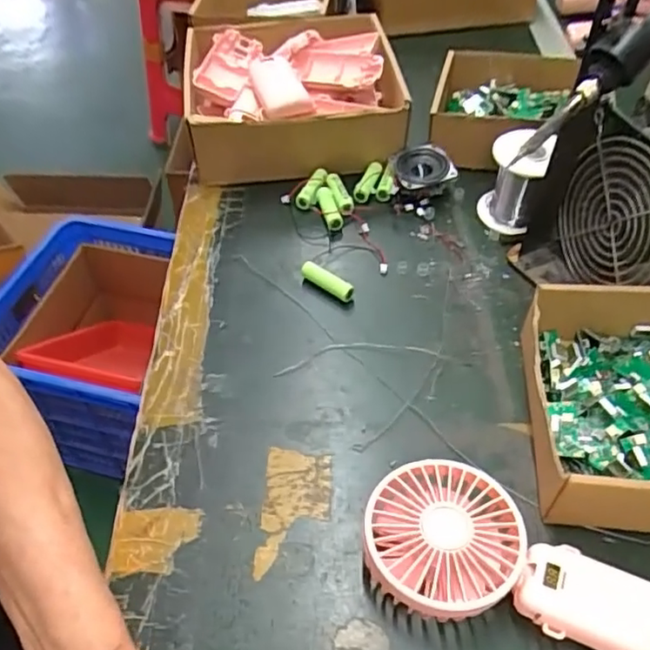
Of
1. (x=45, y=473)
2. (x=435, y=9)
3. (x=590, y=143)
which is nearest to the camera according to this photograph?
(x=45, y=473)

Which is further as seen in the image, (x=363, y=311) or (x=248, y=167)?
(x=248, y=167)

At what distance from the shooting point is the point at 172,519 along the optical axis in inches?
14.55

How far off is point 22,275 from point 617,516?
116.1 cm

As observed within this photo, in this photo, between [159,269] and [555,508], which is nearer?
[555,508]

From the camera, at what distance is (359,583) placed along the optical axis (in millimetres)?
342

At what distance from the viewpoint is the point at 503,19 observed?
2.668 feet

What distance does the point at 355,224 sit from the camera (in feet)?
1.862

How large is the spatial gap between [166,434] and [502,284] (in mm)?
299

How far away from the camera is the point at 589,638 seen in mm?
298

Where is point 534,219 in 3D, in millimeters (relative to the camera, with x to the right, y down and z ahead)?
(177, -84, 535)

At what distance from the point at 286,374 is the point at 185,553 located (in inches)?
6.06

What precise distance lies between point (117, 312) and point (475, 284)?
0.959 m

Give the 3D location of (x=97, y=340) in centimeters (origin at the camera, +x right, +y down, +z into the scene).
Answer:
(-49.6, 4.0, 128.4)

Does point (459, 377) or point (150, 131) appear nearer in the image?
point (459, 377)

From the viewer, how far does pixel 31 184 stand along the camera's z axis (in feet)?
4.727

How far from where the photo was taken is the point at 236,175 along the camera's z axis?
610mm

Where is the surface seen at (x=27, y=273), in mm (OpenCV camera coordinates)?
(-592, -95, 1192)

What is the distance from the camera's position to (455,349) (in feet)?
1.515

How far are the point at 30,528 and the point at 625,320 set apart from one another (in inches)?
16.14

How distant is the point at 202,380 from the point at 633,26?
351mm

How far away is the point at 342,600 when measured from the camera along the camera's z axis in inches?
13.20

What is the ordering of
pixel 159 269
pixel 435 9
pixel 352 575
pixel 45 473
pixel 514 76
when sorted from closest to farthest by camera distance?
1. pixel 45 473
2. pixel 352 575
3. pixel 514 76
4. pixel 435 9
5. pixel 159 269
